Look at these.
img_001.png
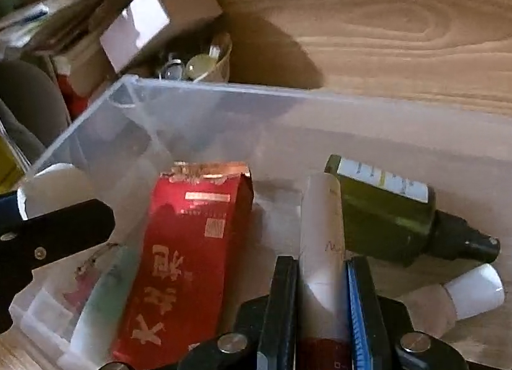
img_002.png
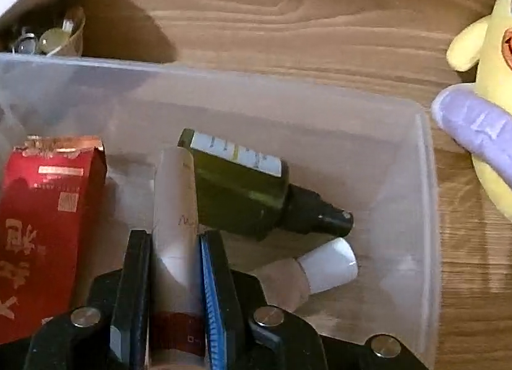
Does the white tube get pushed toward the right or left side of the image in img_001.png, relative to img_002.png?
right
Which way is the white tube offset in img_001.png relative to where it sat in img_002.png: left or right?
right
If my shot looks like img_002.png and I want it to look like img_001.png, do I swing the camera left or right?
left
